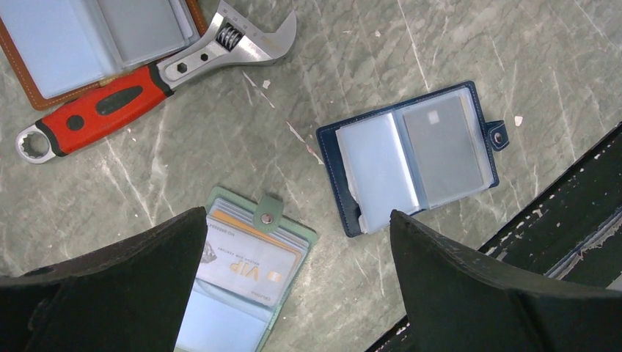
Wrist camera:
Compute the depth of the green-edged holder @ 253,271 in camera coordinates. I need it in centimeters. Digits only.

28.0

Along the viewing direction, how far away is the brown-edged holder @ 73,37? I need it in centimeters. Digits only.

25.5

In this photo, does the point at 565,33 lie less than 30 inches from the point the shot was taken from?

Yes.

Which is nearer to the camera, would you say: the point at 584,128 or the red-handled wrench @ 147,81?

red-handled wrench @ 147,81

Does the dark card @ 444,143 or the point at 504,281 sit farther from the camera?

dark card @ 444,143

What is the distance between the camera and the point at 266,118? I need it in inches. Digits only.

11.2

